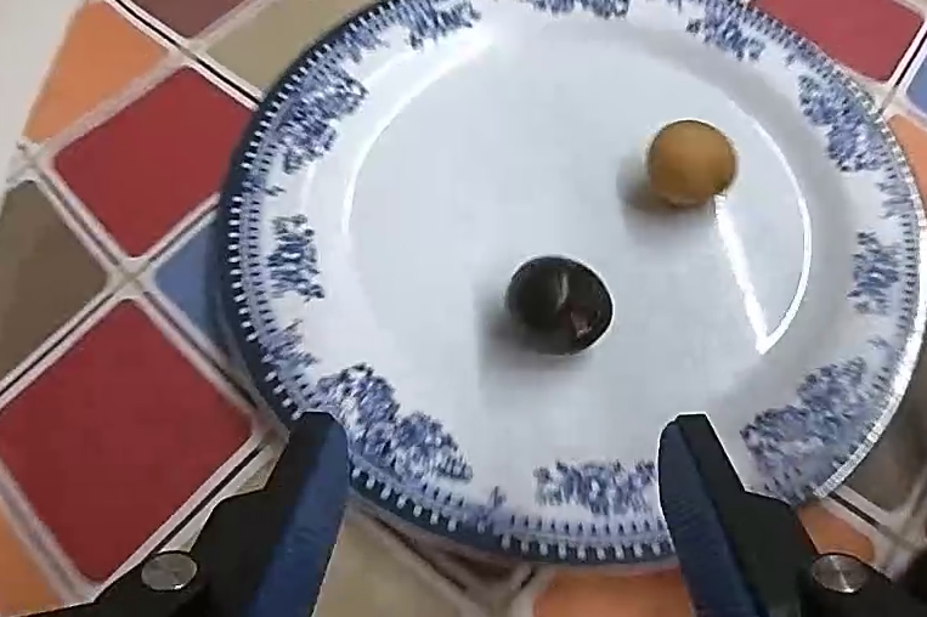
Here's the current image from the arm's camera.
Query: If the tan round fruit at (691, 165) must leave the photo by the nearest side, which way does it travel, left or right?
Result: right
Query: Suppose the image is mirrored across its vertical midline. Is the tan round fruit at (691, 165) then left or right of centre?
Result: left
